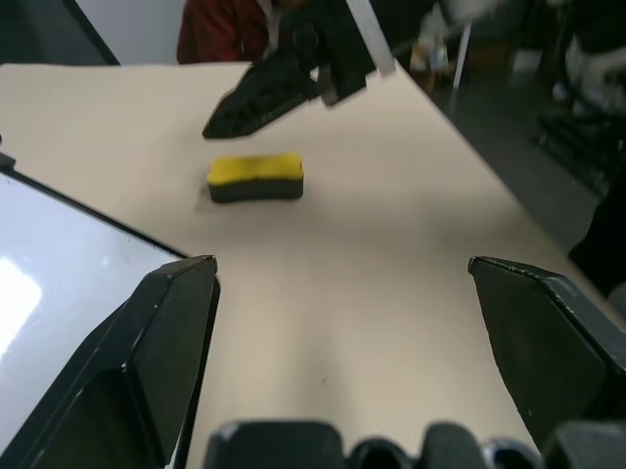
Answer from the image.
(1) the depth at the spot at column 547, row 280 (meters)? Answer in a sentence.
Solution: That's 0.074 m.
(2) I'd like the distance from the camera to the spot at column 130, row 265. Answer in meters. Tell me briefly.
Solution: 0.179 m or so.
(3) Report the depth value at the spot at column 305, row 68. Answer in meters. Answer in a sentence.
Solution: The depth is 0.215 m.
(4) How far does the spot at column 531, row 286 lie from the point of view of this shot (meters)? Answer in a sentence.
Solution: The camera is 0.076 m from the spot at column 531, row 286.
